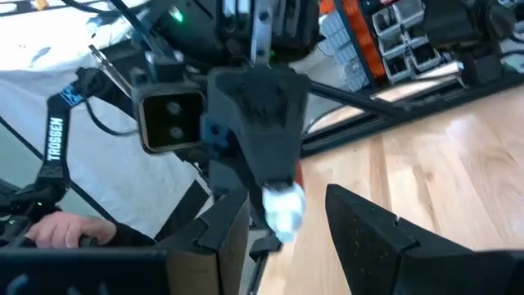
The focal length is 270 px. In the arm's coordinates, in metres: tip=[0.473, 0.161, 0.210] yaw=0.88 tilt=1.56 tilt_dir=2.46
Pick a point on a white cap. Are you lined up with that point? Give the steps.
White cap: pixel (282, 208)
Spot straight below the gripper: (290, 194)
Gap right in the picture ~ -0.005 m
Gap up in the picture ~ -0.004 m
Picture right, in the arm's axes = (cos(yaw), sin(yaw)) = (cos(0.88), sin(0.88)) = (0.637, 0.771)
Picture up, in the arm's axes = (-sin(yaw), cos(yaw)) = (-0.771, 0.637)
Move = gap right * picture right + gap up * picture up = -0.005 * (0.637, 0.771) + (-0.004) * (-0.771, 0.637) = (0.000, -0.006) m
New position = tip + move = (0.473, 0.161) + (0.000, -0.006) = (0.473, 0.155) m
Length of the move = sqrt(0.000**2 + (-0.006)**2) = 0.006 m
Lined up (within 0.02 m)? 0.006 < 0.02, so yes
